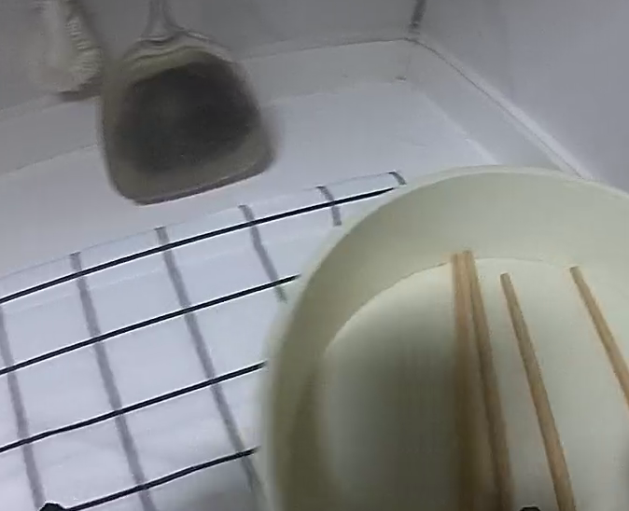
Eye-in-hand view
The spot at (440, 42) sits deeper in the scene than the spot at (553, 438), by 20.7 centimeters.
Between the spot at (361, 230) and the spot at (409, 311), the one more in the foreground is the spot at (361, 230).
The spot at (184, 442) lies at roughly 24.0 centimeters from the camera.
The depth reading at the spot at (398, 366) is 25.2 centimeters.
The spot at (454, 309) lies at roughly 27.7 centimeters from the camera.
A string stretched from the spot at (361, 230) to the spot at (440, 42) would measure 27.9 centimeters.
